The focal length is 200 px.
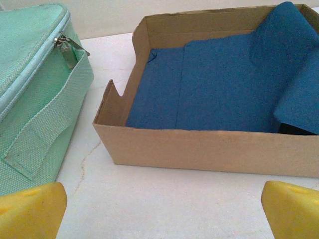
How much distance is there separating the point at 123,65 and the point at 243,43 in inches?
6.90

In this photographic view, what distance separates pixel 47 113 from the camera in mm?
161

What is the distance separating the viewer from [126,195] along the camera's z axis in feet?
0.542

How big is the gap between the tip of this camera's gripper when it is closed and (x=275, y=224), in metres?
0.051

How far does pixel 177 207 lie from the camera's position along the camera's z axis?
0.153m

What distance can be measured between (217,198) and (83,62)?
190 millimetres

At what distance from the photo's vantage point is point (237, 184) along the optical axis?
0.522 feet

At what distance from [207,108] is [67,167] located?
155 millimetres

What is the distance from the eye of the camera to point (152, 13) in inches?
15.56

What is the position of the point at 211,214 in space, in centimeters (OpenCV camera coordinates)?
(3.9, 7.1, 14.7)

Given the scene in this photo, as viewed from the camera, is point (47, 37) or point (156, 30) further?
point (156, 30)

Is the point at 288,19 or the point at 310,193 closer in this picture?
the point at 310,193

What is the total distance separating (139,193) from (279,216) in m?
0.109

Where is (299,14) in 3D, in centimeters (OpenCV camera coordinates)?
(15.4, -11.5, 21.4)

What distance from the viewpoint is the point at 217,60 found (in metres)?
0.260

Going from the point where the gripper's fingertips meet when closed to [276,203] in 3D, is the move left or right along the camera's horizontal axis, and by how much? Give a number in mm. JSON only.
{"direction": "right", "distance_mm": 48}

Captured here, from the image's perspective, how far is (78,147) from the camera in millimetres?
206

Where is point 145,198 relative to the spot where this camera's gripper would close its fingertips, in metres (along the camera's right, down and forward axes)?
(-0.013, 0.031, 0.067)

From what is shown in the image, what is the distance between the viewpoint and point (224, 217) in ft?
0.472

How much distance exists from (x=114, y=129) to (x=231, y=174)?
0.104m

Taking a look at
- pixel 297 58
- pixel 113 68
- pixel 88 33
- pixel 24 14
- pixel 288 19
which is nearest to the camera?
pixel 297 58

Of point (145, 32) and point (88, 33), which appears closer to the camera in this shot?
point (145, 32)

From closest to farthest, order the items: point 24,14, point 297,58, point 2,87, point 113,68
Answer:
point 2,87
point 297,58
point 24,14
point 113,68

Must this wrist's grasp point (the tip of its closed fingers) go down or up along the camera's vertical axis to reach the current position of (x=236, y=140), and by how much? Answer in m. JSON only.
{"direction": "up", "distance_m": 0.021}

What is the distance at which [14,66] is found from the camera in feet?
0.513

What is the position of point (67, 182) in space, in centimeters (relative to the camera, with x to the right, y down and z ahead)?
(-8.6, 5.8, 18.0)

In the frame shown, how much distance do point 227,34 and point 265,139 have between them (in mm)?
207
